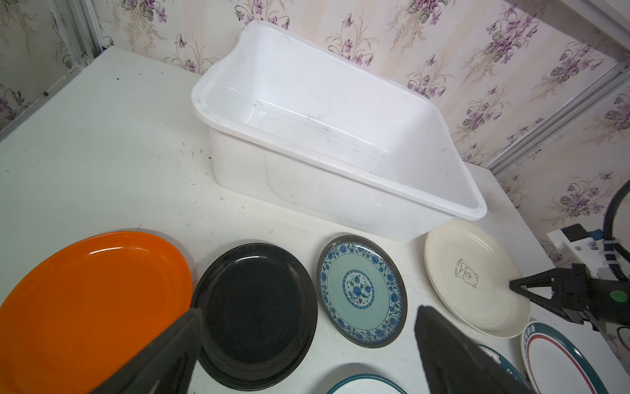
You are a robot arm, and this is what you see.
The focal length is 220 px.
(1) For someone behind the camera facing the same way, is the orange plate @ (95, 302) on their right-hand side?
[A] yes [B] no
Solution: [B] no
(2) Sliding the camera sideways to get the orange plate @ (95, 302) out of the shot quickest, which way should it move, right or left?
[A] left [B] right
Solution: [B] right
